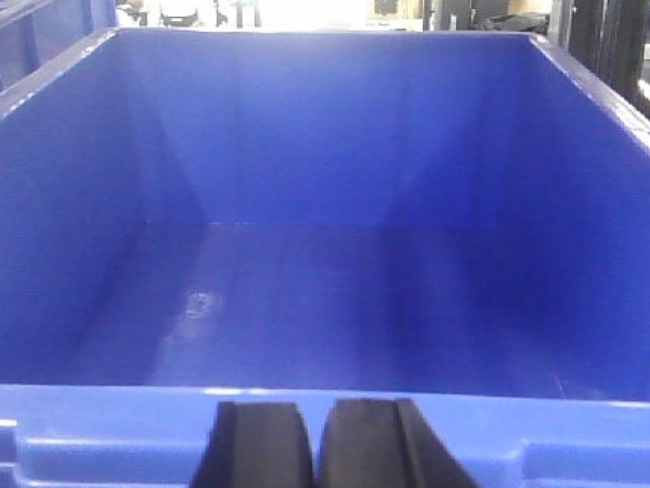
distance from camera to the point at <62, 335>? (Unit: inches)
18.6 in.
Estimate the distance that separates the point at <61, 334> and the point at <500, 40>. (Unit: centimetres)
39.3 cm.
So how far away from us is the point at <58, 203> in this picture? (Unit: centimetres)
46.8 cm.
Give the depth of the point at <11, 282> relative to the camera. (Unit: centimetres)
40.3 cm.
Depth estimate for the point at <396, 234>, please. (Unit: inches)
25.5 in.
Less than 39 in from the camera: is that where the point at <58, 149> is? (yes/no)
Yes.
